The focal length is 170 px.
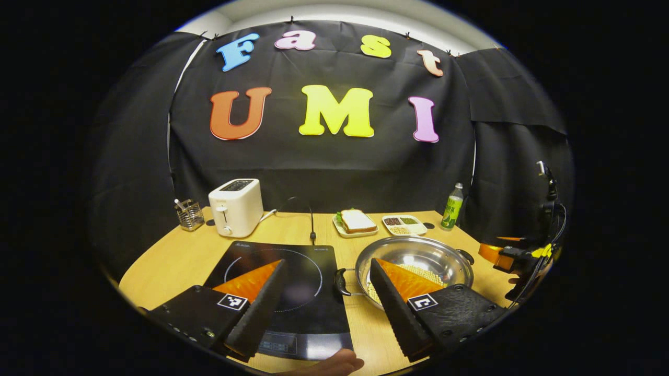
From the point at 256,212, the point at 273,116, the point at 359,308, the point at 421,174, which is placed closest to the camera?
the point at 359,308

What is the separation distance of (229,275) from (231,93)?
2.735ft

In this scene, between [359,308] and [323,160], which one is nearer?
[359,308]

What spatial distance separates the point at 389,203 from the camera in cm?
79.2

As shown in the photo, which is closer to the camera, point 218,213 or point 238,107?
point 218,213

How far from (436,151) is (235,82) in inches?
44.03

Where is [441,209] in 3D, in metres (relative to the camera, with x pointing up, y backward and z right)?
(-0.122, -0.778, 0.602)

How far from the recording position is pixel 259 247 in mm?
359

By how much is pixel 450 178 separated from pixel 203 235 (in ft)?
3.932

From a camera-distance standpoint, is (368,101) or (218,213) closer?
(218,213)

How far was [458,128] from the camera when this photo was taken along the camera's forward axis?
73.7cm

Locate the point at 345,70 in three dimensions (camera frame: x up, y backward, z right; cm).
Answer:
(67.6, -62.6, 6.3)

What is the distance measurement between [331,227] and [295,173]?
0.322 meters

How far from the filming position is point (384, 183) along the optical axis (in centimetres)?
77.3

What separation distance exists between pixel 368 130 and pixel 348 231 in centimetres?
52.7

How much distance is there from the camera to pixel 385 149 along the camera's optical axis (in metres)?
0.741

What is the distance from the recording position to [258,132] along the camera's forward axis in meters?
0.651

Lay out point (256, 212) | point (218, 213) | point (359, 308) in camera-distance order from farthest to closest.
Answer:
point (256, 212), point (218, 213), point (359, 308)

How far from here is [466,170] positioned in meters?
0.795

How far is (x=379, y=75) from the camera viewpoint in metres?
0.650

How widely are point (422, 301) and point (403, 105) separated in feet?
2.983

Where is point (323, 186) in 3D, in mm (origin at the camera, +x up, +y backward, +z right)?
(21, -756, -44)

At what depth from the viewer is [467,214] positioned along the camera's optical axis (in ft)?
2.578
